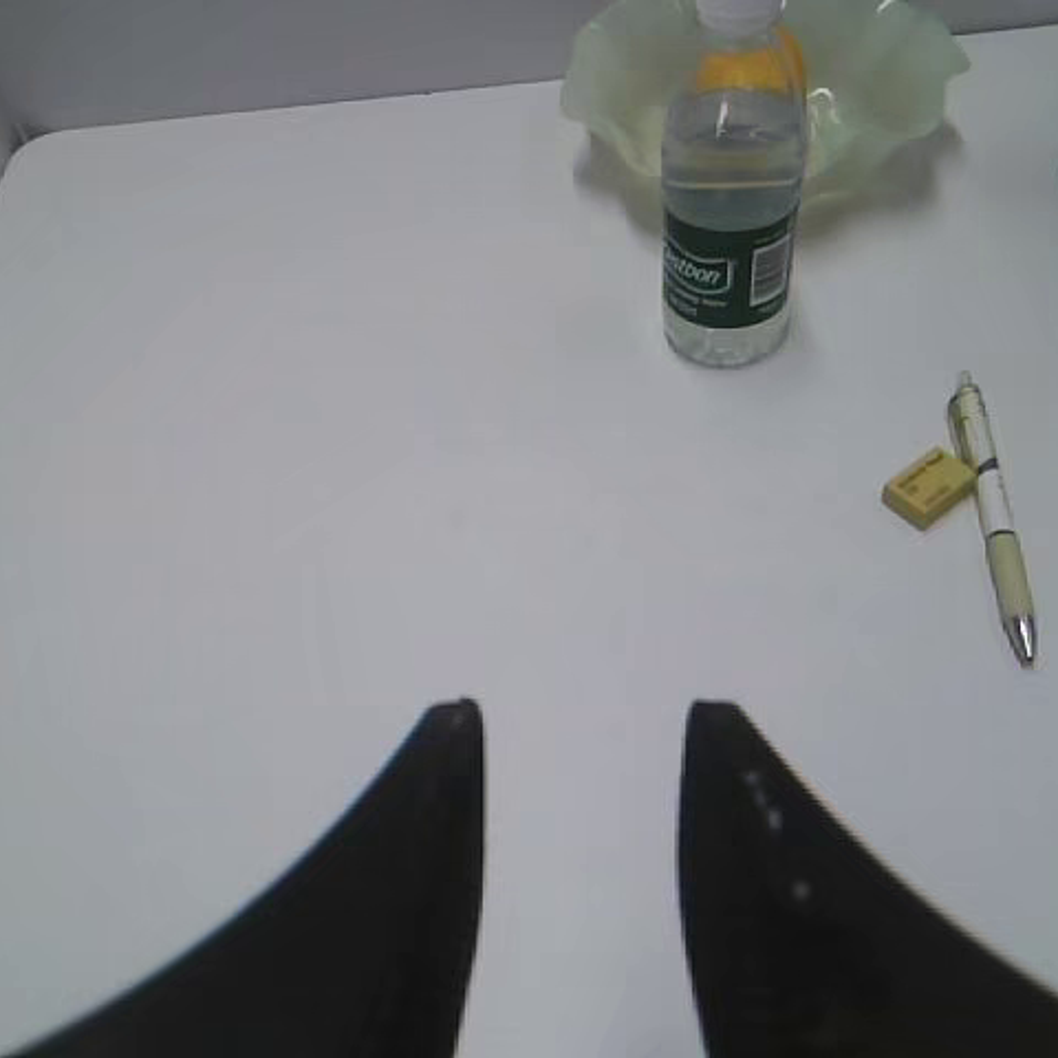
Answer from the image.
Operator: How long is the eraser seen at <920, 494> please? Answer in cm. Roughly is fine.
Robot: 3
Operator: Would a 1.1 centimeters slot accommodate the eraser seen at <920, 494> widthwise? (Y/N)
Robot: N
